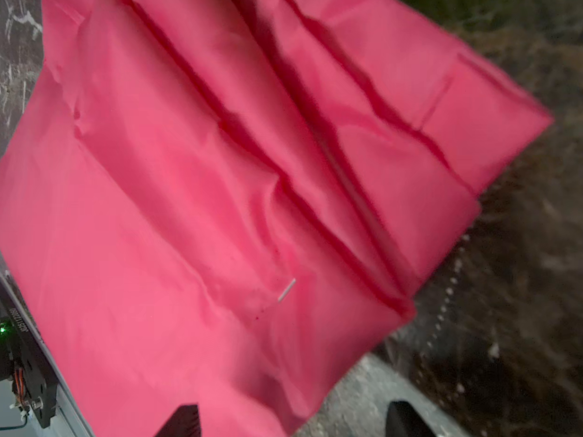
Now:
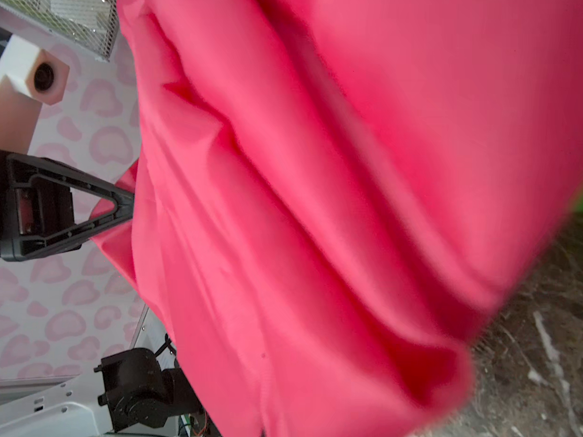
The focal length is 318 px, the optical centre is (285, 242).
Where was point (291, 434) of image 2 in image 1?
moved
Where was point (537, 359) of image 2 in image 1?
hidden
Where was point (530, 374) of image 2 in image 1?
hidden
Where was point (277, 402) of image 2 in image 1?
moved
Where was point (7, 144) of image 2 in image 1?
out of view
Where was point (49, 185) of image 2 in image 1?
moved
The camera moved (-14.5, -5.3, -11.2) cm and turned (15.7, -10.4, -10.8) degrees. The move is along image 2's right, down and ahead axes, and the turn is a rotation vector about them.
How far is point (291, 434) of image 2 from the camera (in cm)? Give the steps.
In image 1: it moved, so can't triangulate
Estimated depth ≈ 7.4 cm
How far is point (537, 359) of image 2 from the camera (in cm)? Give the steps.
In image 1: hidden, so can't triangulate
Estimated depth ≈ 22.6 cm
